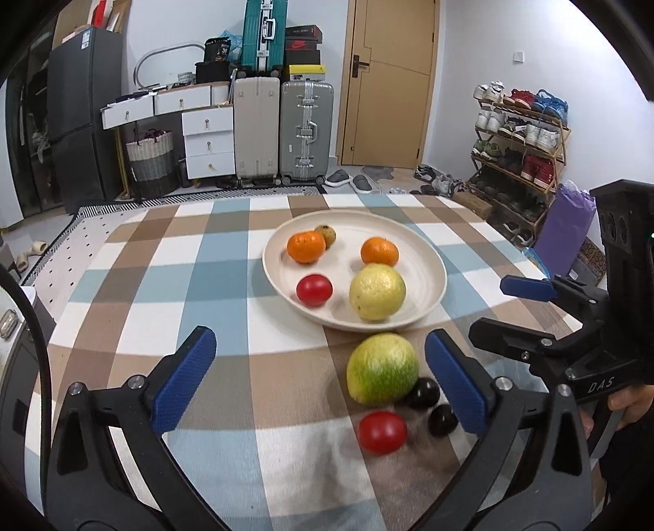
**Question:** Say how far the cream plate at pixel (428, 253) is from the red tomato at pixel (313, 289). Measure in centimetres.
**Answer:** 15.9cm.

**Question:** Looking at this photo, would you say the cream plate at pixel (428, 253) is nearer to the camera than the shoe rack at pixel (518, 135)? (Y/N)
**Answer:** Y.

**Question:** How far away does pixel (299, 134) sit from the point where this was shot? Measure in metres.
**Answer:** 1.604m.

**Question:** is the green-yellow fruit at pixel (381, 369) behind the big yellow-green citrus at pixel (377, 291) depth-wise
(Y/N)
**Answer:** N.

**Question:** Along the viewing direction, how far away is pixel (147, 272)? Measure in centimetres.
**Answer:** 27.7cm.

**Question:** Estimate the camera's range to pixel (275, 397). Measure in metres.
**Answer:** 0.176m.

